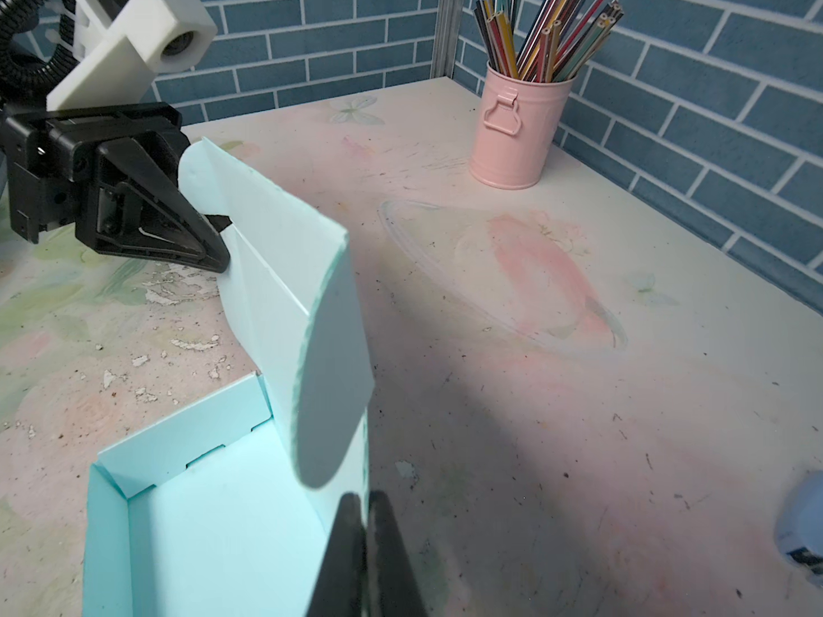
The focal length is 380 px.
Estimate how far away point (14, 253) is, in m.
0.398
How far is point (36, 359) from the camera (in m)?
0.312
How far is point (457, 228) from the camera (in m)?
0.424
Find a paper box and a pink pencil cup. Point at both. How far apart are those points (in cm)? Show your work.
Paper box: at (213, 494), depth ≈ 23.7 cm
Pink pencil cup: at (520, 106), depth ≈ 40.9 cm
Offset in the image plane ≈ 40.5 cm
Depth offset = 40.9 - 23.7 = 17.2 cm
Total distance = √(offset in the image plane² + depth offset²) = √(40.5² + 17.2²) = 44.0 cm
